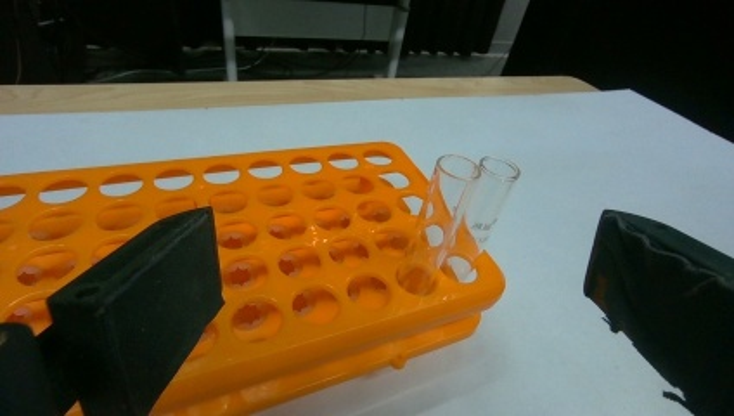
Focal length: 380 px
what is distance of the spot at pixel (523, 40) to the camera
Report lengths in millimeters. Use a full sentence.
The spot at pixel (523, 40) is at a depth of 1388 mm.
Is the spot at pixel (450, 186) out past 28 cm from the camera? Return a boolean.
False
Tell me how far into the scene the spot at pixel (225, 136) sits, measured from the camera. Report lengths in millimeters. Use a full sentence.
Along the camera's viewing axis, the spot at pixel (225, 136) is 303 mm out.
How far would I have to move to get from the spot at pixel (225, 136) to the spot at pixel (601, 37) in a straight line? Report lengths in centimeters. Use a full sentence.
The distance from the spot at pixel (225, 136) to the spot at pixel (601, 37) is 122.8 cm.
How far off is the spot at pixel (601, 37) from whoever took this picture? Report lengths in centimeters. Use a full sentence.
In this image, the depth of the spot at pixel (601, 37) is roughly 110.5 cm.
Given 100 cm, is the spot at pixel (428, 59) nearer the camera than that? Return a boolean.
False
